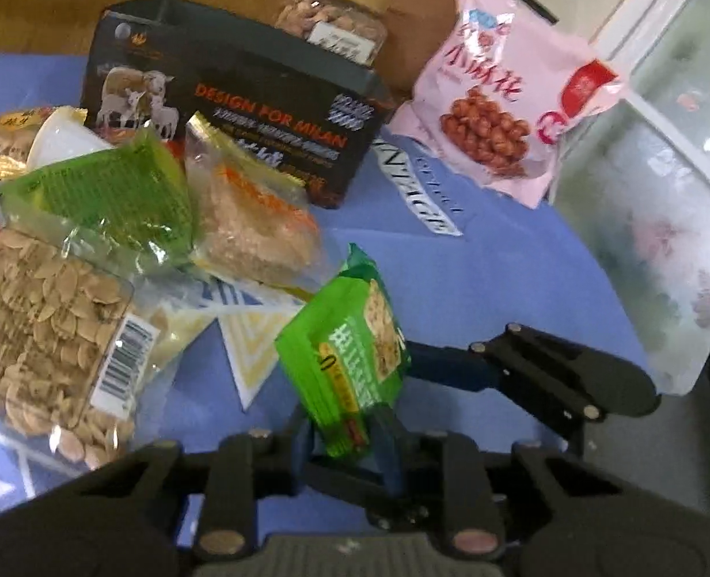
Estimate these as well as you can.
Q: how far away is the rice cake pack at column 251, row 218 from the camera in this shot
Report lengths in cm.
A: 19.3 cm
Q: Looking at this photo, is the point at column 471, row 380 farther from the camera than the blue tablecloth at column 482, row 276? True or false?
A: False
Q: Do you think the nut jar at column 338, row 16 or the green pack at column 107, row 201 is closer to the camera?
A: The green pack
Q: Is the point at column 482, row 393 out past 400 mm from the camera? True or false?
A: False
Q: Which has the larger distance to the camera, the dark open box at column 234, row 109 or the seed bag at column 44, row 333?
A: The dark open box
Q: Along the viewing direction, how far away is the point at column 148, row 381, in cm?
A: 14.1 cm
